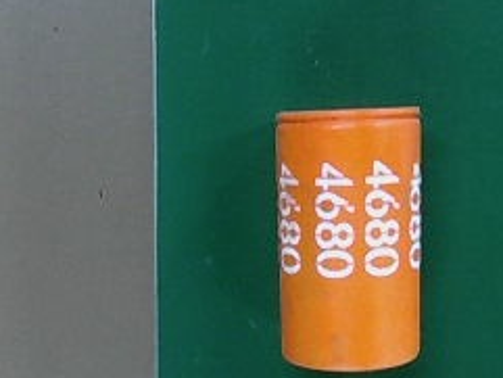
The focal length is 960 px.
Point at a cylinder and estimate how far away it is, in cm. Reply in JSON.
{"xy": [347, 163], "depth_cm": 29.3}
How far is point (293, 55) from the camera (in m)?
0.316
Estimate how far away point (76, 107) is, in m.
0.392
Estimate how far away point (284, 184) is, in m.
0.305
